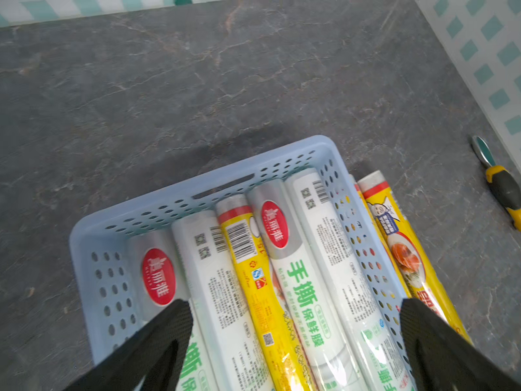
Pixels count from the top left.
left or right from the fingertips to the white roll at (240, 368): left
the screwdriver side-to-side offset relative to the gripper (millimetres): right by 345
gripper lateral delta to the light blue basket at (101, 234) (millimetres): left by 167
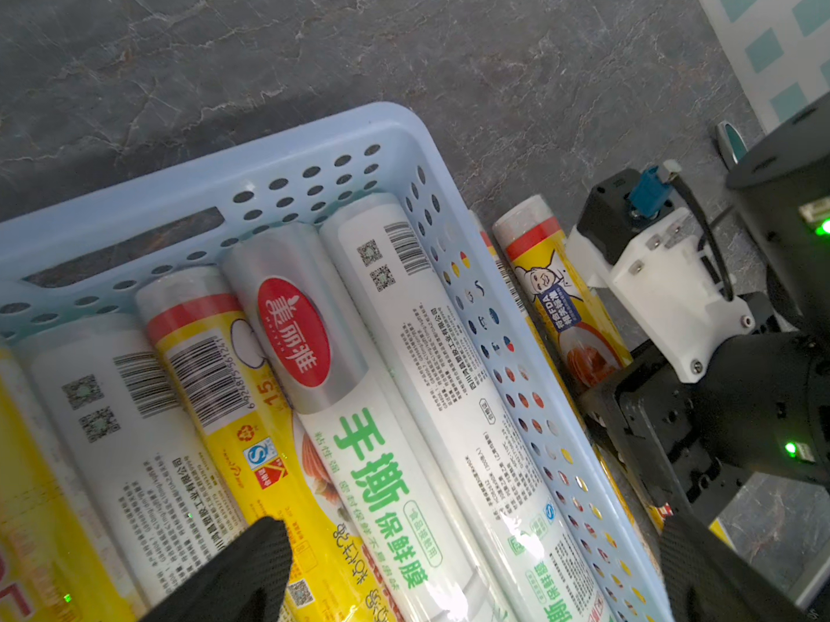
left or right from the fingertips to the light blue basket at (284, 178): left
